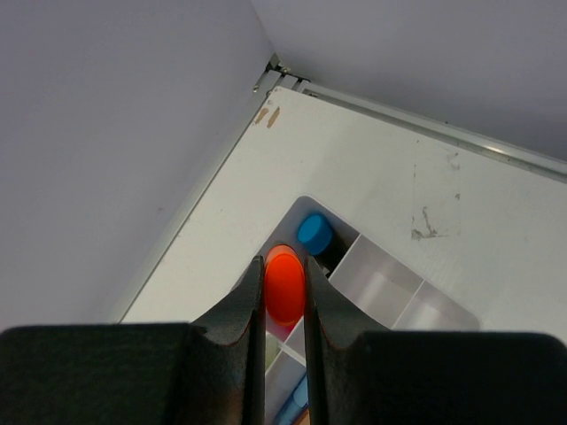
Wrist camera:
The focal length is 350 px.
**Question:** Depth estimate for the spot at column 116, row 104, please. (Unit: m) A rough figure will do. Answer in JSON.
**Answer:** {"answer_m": 0.35}

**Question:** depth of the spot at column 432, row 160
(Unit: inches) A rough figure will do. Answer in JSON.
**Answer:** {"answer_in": 14}

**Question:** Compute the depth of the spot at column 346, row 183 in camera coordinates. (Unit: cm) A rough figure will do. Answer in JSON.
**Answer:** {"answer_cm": 39}

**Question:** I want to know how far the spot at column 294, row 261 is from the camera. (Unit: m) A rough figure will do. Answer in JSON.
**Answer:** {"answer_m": 0.13}

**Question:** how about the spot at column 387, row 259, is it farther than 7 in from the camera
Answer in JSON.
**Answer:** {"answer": true}

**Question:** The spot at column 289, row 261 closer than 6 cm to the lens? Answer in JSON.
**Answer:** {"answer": false}

